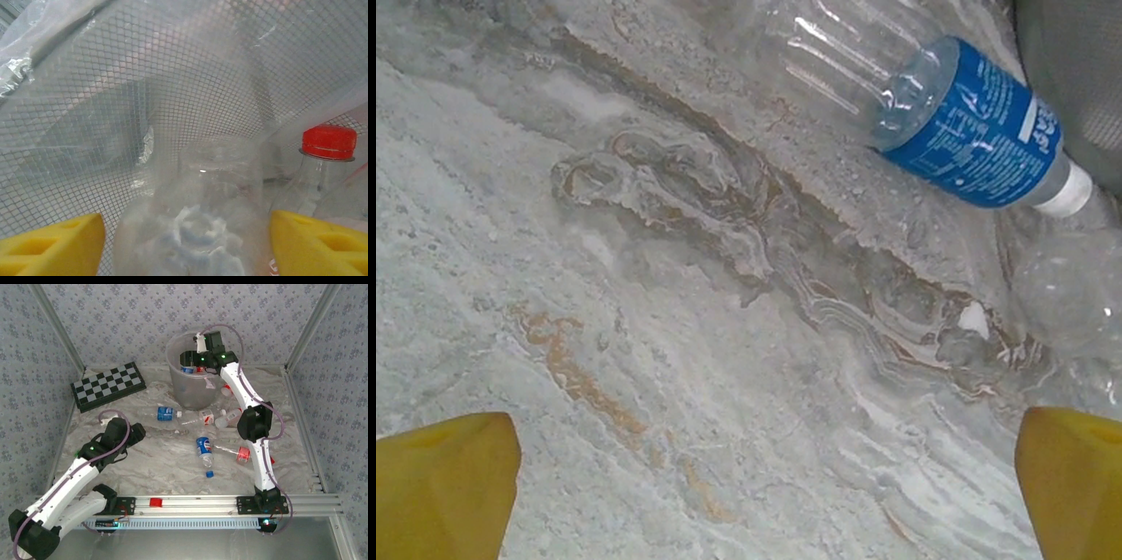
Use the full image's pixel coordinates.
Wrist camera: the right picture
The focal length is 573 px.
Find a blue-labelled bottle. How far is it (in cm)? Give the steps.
Location: (968, 140)
Edge pixels: (878, 149), (955, 36)
Apparent size = sqrt((955 - 878)^2 + (149 - 36)^2) = 137 px
Actual size: about 6.2 cm
Depth = focal length * actual size / apparent size = 573 * 6.2 / 137 = 25.9 cm
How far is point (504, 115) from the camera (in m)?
0.230
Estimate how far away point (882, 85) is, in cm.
24.5
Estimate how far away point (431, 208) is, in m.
0.213
